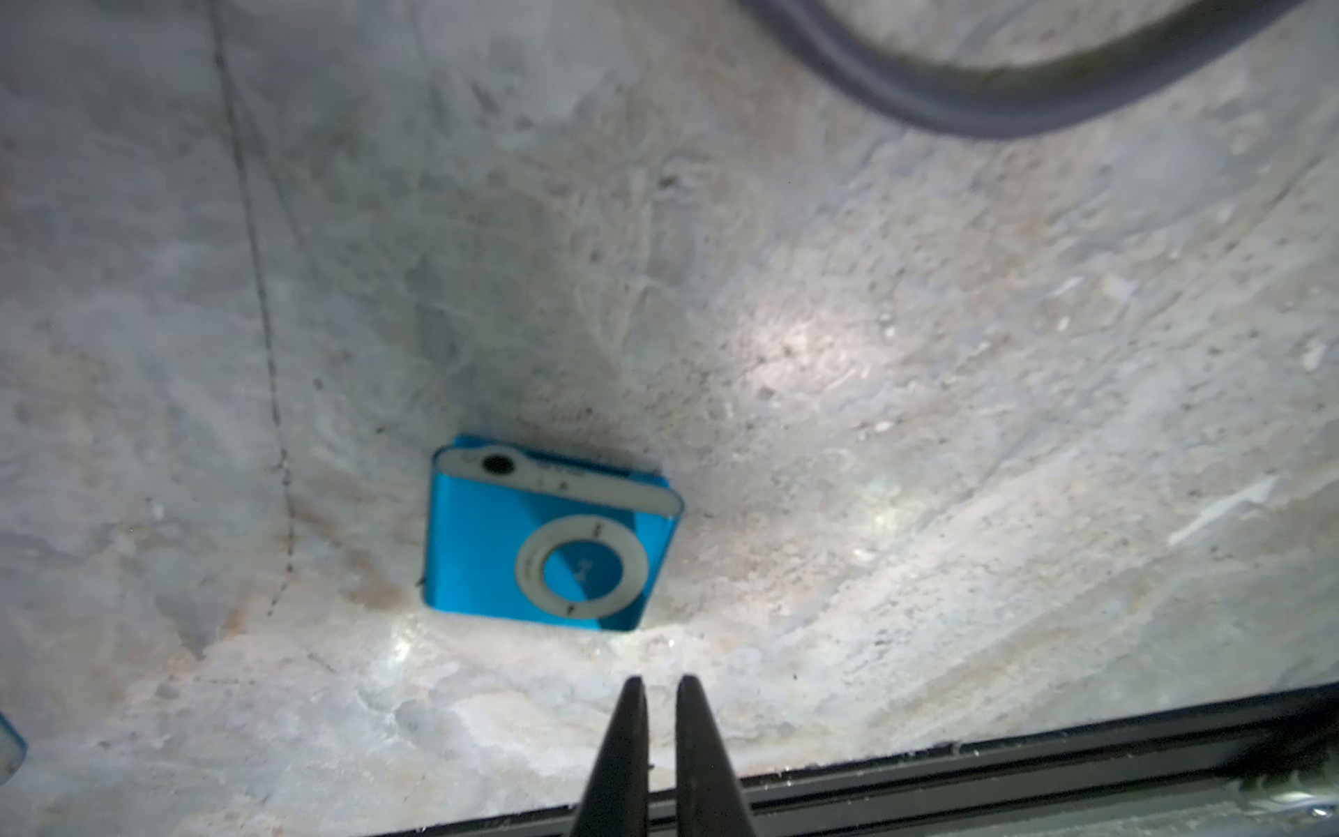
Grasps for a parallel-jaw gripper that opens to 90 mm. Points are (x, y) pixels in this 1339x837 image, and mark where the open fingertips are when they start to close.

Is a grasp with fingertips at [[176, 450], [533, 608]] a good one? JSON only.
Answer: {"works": false, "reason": "slips"}

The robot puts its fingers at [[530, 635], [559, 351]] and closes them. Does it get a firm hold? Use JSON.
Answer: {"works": true}

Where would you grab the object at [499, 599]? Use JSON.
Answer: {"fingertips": [[318, 504], [764, 536]]}

